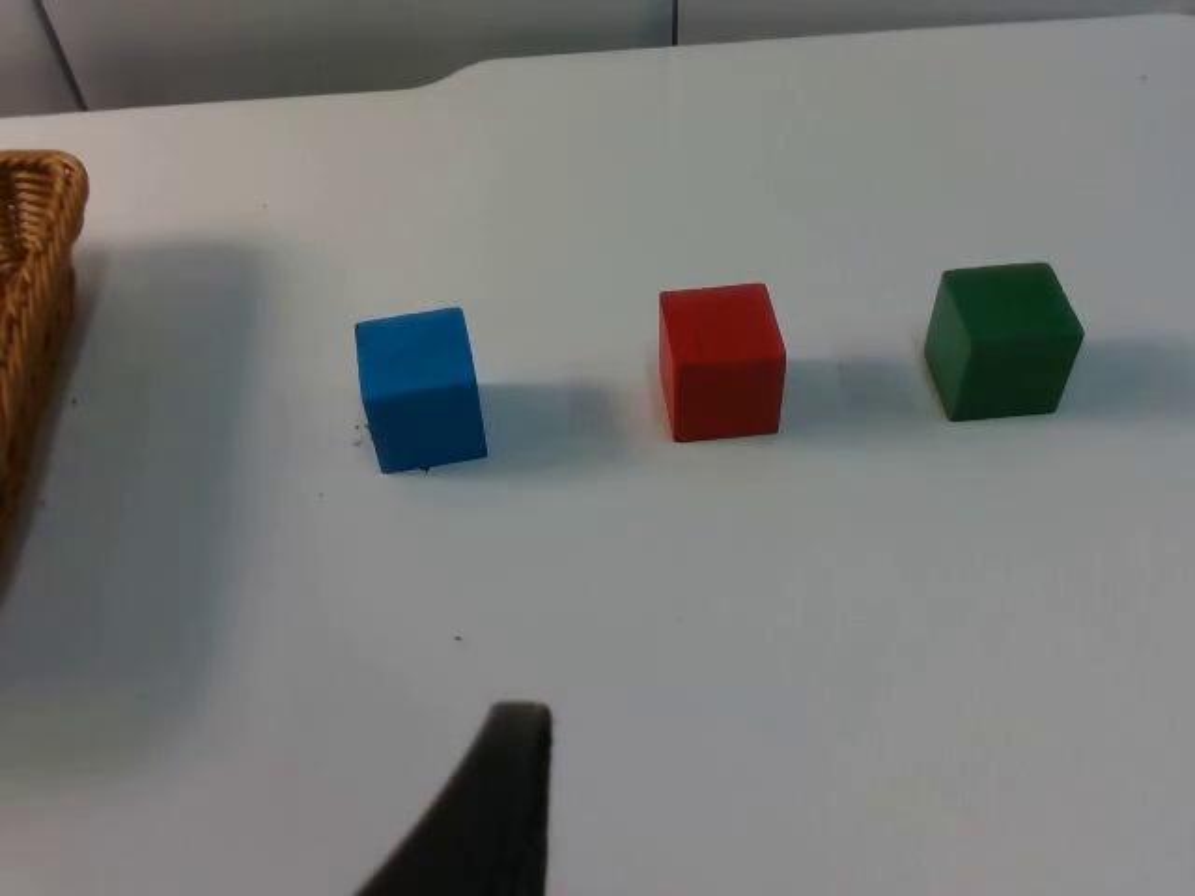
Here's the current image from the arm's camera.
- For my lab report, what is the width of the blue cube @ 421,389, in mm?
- My estimate is 49mm.
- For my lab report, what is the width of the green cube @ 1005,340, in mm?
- My estimate is 74mm.
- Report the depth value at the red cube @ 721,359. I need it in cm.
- Close to 49.1cm.
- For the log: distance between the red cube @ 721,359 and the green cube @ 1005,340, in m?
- It comes to 0.119m.
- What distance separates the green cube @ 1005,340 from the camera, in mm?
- About 484mm.
